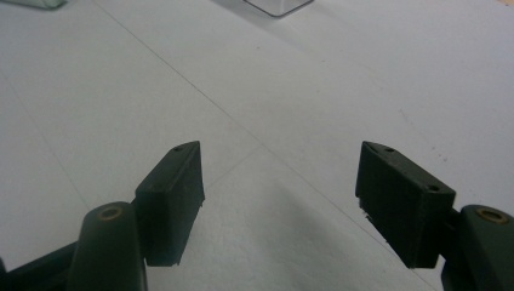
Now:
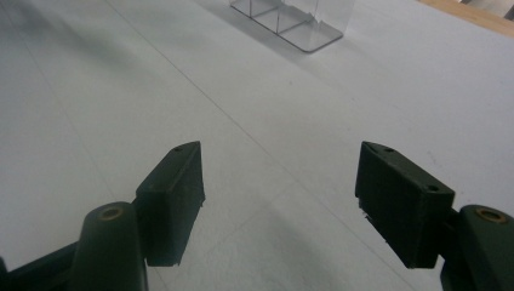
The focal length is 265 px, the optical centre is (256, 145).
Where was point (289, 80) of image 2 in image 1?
[257, 45]
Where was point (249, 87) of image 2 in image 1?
[214, 54]
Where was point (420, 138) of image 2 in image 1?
[391, 96]
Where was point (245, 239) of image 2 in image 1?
[208, 204]
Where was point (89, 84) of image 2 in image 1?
[41, 58]
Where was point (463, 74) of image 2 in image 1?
[437, 33]
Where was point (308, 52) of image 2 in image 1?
[277, 17]
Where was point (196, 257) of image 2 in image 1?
hidden
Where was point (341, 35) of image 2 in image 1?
[311, 0]
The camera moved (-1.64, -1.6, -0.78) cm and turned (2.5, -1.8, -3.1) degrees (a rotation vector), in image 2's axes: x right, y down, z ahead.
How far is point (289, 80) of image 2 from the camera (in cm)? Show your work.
Same point in image 1: (257, 45)
Lens distortion: small
Without the rotation = (257, 45) rotated by (-2.5, 1.8, 3.1) degrees = (270, 58)
Parallax in y = 58 - 80 = -22 px
Pixels from centre = 58 - 145 = -87 px
Depth = (focal length * move down - pixels from centre * move ahead) / parallax = (265 * (-1.6) - (-87) * (-0.78)) / (-22) = (-424 - 67.86) / (-22) = -491.86 / (-22) = 22.4 cm
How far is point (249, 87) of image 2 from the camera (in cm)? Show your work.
Same point in image 1: (214, 54)
Lens distortion: small
Without the rotation = (214, 54) rotated by (-2.5, 1.8, 3.1) degrees = (228, 65)
Parallax in y = 65 - 87 = -22 px
Pixels from centre = 65 - 145 = -80 px
Depth = (focal length * move down - pixels from centre * move ahead) / parallax = (265 * (-1.6) - (-80) * (-0.78)) / (-22) = (-424 - 62.4) / (-22) = -486.4 / (-22) = 22.1 cm
